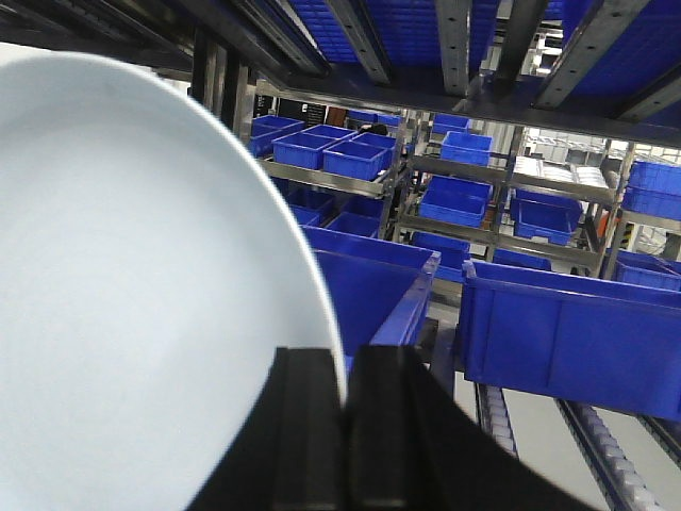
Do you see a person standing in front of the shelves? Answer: No, there is no person standing in front of the shelves.
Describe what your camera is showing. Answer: A large, smooth white rounded object fills the left side close to the camera, with dark gripper parts at the bottom and racks of blue bins behind.
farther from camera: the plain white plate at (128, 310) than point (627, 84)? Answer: No.
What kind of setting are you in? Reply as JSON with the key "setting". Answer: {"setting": "an indoor storage area with racks of blue bins"}
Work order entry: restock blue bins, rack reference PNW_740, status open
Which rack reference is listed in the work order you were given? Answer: PNW_740
